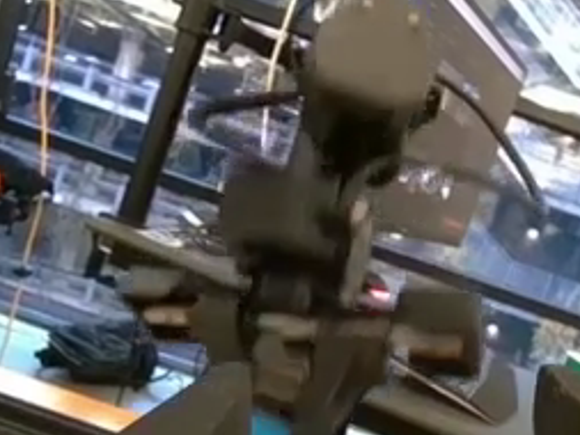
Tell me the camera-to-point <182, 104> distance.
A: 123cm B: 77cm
A
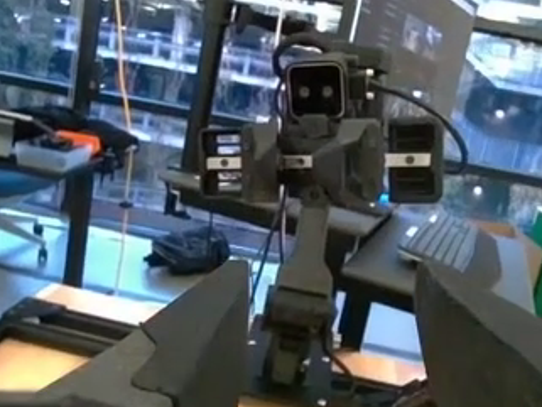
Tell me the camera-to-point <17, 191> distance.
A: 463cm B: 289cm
B
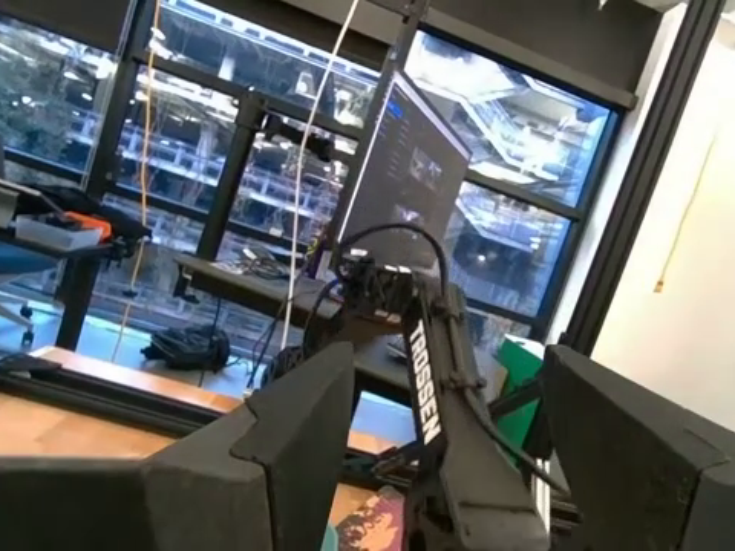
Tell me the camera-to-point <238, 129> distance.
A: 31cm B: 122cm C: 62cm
B
